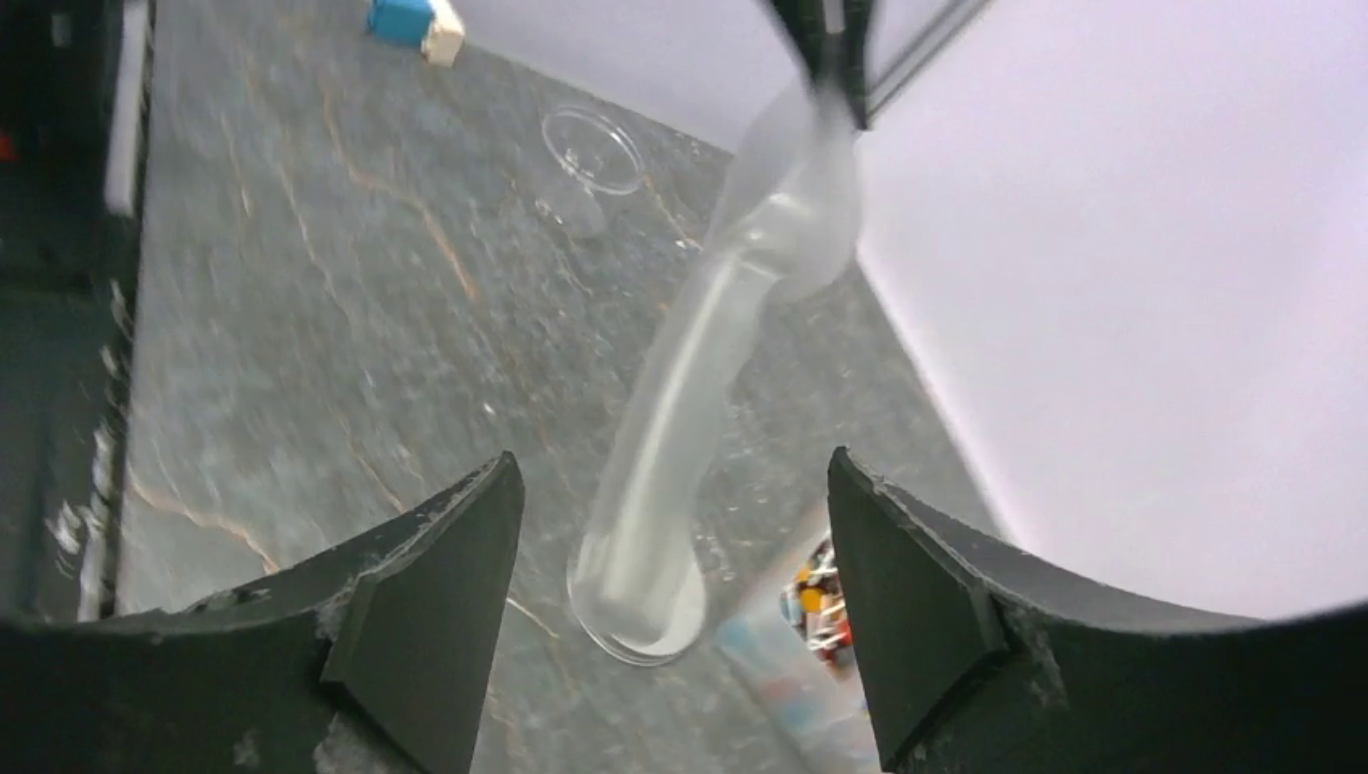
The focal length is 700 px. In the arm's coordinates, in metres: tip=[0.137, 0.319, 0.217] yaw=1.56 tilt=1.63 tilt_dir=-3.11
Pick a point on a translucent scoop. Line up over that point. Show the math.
Translucent scoop: pixel (786, 216)
Going straight down, the gripper lands at: (354, 722)
Offset right in the picture ~ 0.025 m
Offset up in the picture ~ 0.091 m
Picture right, in the arm's axes = (cos(yaw), sin(yaw)) = (cos(1.56), sin(1.56)) = (0.011, 1.000)
Picture up, in the arm's axes = (-sin(yaw), cos(yaw)) = (-1.000, 0.011)
Move = offset right * picture right + offset up * picture up = 0.025 * (0.011, 1.000) + 0.091 * (-1.000, 0.011) = (-0.091, 0.026) m
Target = tip + move = (0.137, 0.319) + (-0.091, 0.026) = (0.046, 0.345) m
Length of the move = sqrt((-0.091)**2 + 0.026**2) = 0.095 m
Lined up already (within 0.02 m)? 0.095 >= 0.02, so no
